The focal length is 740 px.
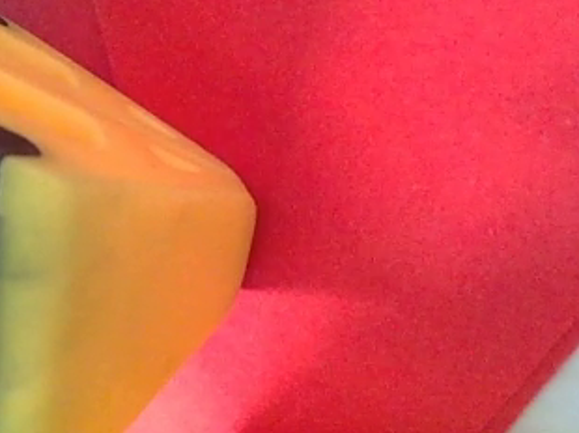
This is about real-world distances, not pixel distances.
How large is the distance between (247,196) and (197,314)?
0.045 feet

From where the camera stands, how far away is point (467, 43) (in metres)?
0.069

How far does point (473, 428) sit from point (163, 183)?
4.1 centimetres

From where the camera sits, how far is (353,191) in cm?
7.7

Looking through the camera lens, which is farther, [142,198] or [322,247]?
[322,247]

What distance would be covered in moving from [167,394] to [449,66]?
54mm

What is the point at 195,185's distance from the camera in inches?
2.70

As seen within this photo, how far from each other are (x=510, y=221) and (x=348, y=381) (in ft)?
0.083

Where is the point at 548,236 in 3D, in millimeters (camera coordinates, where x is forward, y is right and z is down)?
(69, 24, 2)

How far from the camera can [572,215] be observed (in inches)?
2.68

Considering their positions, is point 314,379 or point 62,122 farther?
point 314,379

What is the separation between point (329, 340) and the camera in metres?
0.082

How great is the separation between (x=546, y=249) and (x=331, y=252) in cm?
2.2

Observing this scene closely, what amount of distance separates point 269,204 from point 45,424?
3.5cm

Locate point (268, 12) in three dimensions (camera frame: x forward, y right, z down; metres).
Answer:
(0.077, -0.002, -0.022)

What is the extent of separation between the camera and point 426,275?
0.075 meters

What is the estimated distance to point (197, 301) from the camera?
7.6 cm

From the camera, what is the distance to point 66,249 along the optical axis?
0.051 metres

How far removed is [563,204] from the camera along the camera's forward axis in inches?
2.69

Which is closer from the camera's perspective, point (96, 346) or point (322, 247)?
point (96, 346)

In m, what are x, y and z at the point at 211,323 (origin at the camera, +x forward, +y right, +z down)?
(0.082, -0.009, 0.012)
